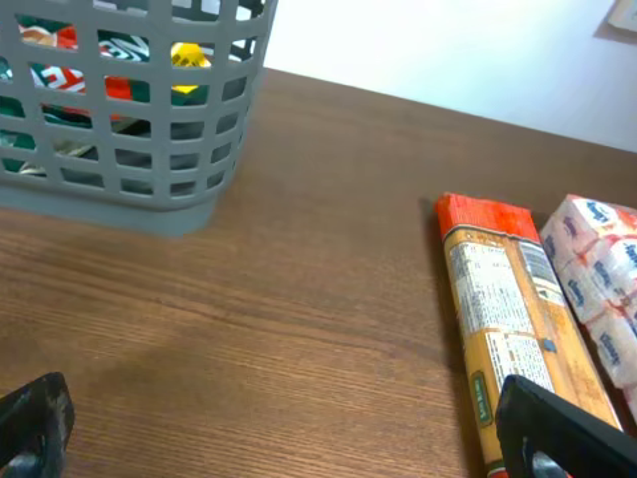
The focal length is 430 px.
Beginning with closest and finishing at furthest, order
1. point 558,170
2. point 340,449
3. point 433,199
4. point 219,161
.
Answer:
1. point 340,449
2. point 219,161
3. point 433,199
4. point 558,170

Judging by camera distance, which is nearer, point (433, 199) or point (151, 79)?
point (151, 79)

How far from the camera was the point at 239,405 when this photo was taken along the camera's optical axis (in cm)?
23.7

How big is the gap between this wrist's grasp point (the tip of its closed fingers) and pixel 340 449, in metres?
0.161

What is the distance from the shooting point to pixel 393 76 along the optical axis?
583mm

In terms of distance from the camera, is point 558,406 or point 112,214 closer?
point 558,406

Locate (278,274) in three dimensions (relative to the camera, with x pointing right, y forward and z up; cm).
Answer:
(-3.0, 31.4, -2.6)

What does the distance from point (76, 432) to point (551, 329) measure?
29.1 centimetres

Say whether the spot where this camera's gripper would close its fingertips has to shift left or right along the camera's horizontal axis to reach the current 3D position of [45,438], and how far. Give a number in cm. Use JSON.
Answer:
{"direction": "left", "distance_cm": 4.6}

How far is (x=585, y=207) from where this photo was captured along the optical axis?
14.33 inches

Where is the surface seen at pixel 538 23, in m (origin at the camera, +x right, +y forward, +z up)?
(0.262, 0.532, 0.258)

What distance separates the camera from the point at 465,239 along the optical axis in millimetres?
345

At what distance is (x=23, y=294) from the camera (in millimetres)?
251

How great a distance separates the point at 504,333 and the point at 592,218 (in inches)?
5.74

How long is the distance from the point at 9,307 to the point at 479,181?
17.43 inches

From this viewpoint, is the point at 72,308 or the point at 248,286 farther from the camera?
the point at 248,286

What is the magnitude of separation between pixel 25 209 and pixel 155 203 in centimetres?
10.5

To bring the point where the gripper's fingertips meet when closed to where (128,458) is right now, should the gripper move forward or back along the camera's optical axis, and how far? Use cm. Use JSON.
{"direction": "forward", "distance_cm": 10.9}

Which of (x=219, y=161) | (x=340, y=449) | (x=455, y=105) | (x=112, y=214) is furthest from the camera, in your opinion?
(x=455, y=105)

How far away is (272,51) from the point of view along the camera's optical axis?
0.565 m

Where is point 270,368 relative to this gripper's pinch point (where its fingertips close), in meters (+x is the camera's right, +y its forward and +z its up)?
(-0.022, 0.163, -0.043)

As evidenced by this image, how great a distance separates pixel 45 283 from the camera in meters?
0.260

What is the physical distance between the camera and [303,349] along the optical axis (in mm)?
273

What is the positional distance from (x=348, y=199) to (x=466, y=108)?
308mm

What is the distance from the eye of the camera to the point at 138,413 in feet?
0.721

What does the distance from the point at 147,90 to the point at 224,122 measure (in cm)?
4.8

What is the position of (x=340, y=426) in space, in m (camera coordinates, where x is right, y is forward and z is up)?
(0.012, 0.243, -0.105)
